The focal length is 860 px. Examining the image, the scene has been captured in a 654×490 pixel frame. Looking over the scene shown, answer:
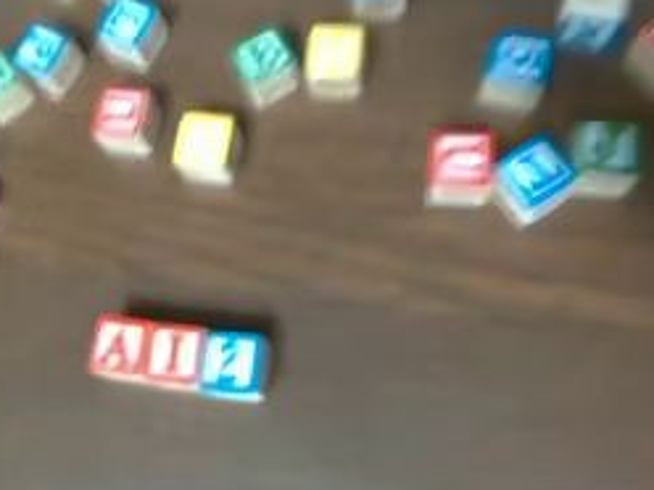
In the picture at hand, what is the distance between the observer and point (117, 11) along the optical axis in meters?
0.51

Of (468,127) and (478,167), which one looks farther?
(468,127)

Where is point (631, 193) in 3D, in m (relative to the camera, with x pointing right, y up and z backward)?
(0.159, 0.028, -0.477)

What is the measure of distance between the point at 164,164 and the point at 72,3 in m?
0.14

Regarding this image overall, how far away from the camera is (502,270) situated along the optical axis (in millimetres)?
471

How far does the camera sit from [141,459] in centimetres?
46.0

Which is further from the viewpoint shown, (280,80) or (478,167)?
(280,80)

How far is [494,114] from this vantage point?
1.630ft

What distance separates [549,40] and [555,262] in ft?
0.43

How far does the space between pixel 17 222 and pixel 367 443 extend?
244mm

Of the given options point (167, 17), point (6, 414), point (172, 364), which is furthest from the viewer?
point (167, 17)

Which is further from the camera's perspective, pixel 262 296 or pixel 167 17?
pixel 167 17

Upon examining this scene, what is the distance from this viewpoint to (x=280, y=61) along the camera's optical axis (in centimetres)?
48.6

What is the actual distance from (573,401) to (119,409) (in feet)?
0.77

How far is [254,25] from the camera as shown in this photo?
1.733 ft

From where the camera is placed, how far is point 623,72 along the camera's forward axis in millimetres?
496

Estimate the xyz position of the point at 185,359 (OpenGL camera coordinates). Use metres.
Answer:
(-0.073, -0.059, -0.441)

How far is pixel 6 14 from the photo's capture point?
21.66 inches

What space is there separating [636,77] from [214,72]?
0.792ft

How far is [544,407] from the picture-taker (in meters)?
0.45

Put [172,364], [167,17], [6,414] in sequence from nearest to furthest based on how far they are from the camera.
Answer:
[172,364] → [6,414] → [167,17]

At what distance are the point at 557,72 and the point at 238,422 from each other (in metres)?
0.26

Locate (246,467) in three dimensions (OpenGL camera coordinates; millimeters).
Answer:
(-43, -115, -454)
